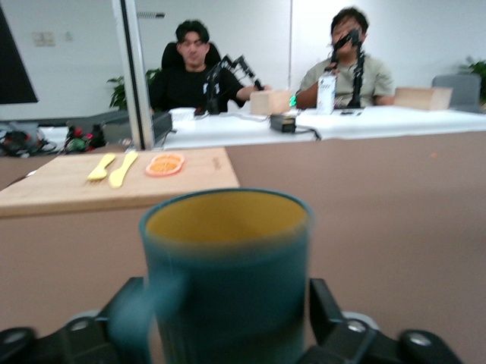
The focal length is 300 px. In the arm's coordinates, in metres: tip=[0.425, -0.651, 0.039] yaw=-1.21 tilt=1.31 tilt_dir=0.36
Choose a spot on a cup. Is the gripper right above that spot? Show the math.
Cup: at (223, 291)
Going straight down, the gripper lands at: (226, 296)
Error right in the image ~ 0.003 m
Error up in the image ~ -0.045 m
Image right, in the arm's axes = (cos(yaw), sin(yaw)) = (cos(-1.21), sin(-1.21)) = (0.353, -0.936)
Image up, in the arm's axes = (-sin(yaw), cos(yaw)) = (0.936, 0.353)
Move = error right * image right + error up * image up = 0.003 * (0.353, -0.936) + (-0.045) * (0.936, 0.353) = (-0.041, -0.019) m
New position = tip + move = (0.425, -0.651) + (-0.041, -0.019) = (0.384, -0.670) m
Length of the move = sqrt((-0.041)**2 + (-0.019)**2) = 0.045 m
Lined up (within 0.02 m)? 0.045 >= 0.02, so no
